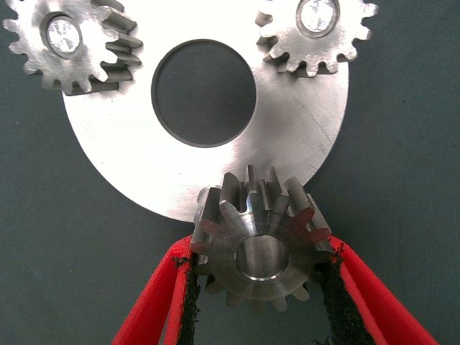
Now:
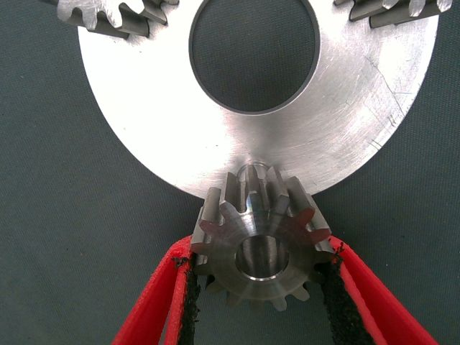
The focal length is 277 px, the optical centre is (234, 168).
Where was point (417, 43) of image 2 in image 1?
[334, 87]
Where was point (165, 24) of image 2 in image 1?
[131, 80]
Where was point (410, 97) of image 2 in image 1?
[335, 129]
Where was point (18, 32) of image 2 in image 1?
[13, 88]
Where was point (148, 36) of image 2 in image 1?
[118, 89]
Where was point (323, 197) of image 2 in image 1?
hidden
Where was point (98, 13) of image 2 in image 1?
[72, 82]
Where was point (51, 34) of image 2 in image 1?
[40, 88]
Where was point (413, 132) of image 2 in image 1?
[345, 156]
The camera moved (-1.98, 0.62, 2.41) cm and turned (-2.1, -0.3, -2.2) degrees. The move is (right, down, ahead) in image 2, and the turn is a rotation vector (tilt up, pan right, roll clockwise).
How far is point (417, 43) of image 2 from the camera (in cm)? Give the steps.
Same point in image 1: (334, 87)
Lens distortion: small
Corrected for the turn = (334, 87) rotated by (2.1, 0.3, 2.2) degrees = (340, 80)
Parallax in x = 340 - 417 = -77 px
Pixels from centre = 340 - 234 = 106 px
Depth = (focal length * move right - pixels from centre * move ahead) / parallax = (277 * (-1.98) - 106 * 2.41) / (-77) = (-548.46 - 255.46) / (-77) = -803.92 / (-77) = 10.4 cm
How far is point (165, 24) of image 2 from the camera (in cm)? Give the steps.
Same point in image 1: (131, 80)
Lens distortion: small
Corrected for the turn = (131, 80) rotated by (2.1, 0.3, 2.2) degrees = (135, 65)
Parallax in y = 65 - 24 = 41 px
Pixels from centre = 65 - 168 = -103 px
Depth = (focal length * move down - pixels from centre * move ahead) / parallax = (277 * 0.62 - (-103) * 2.41) / 41 = (171.74 - (-248.23)) / 41 = 419.97 / 41 = 10.2 cm
